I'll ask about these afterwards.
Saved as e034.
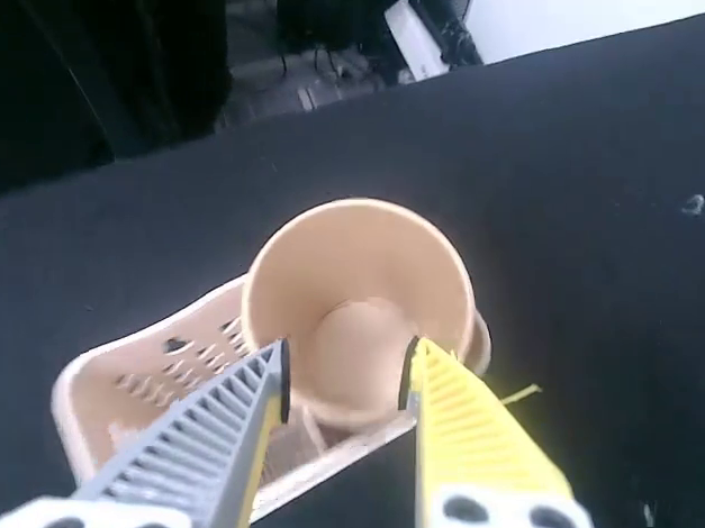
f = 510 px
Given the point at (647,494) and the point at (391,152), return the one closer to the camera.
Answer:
the point at (647,494)
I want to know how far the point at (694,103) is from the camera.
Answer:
420 millimeters
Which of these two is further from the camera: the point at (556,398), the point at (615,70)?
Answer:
the point at (615,70)
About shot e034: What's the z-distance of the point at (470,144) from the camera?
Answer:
403 millimeters
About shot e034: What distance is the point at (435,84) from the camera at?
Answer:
423 millimeters
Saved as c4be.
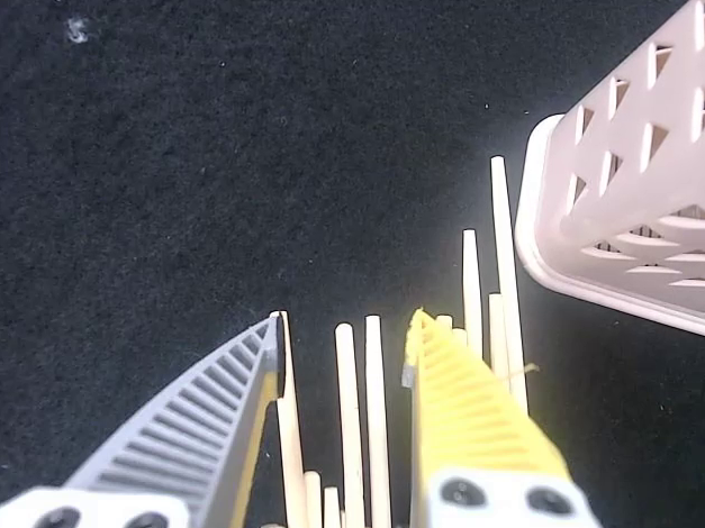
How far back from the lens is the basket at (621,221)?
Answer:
142 millimeters
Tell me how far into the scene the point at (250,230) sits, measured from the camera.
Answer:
168 millimeters
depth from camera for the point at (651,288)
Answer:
169 millimeters
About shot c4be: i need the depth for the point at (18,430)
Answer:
139 millimeters
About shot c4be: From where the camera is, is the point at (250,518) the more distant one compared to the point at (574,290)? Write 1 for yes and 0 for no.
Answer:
0
